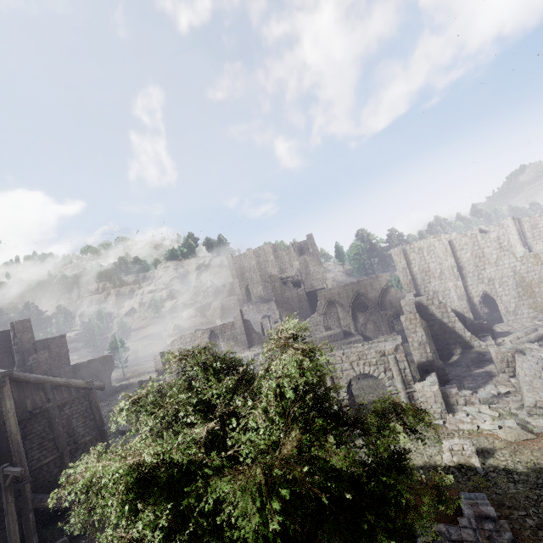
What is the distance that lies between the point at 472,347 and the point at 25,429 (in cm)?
3322

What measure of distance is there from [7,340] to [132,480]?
3877cm

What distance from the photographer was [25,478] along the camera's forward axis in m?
13.6

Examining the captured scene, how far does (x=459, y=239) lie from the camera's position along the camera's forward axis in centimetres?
3256

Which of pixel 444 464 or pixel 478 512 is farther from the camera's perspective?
pixel 444 464

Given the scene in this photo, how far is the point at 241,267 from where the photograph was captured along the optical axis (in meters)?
62.4

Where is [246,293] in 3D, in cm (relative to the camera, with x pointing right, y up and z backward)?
(-569, -511, -6175)

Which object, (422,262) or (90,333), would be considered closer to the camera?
(422,262)

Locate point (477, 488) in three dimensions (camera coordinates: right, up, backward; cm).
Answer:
(837, -882, -1105)

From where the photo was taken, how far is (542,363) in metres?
16.7

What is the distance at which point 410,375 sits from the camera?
688 inches

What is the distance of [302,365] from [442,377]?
20188mm

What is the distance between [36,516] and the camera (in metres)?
15.0

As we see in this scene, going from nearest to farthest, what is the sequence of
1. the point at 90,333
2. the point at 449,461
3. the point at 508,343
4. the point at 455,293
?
the point at 449,461 < the point at 508,343 < the point at 455,293 < the point at 90,333

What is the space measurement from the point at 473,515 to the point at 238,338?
34.1 m

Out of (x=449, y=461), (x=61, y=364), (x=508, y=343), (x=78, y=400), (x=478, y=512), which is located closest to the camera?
(x=478, y=512)

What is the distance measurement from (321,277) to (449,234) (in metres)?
28.6

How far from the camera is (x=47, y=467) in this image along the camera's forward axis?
52.5 feet

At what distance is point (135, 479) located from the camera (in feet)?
16.8

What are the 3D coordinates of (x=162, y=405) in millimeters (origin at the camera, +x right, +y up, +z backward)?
(-3054, -3767, -7605)

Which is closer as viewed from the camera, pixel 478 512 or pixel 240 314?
pixel 478 512

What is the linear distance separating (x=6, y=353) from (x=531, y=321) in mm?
58717

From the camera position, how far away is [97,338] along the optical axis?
209 feet
